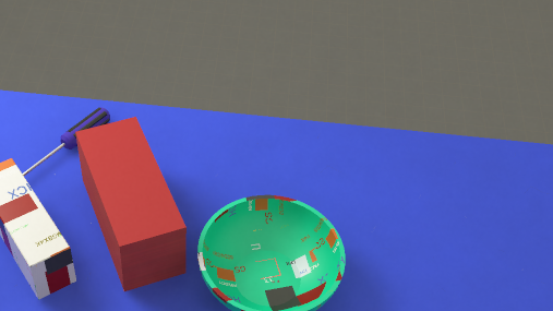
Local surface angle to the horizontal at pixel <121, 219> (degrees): 0
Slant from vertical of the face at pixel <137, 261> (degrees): 0
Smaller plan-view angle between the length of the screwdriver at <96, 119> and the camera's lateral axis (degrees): 53
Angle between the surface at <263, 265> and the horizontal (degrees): 0
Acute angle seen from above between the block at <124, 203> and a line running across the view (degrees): 66
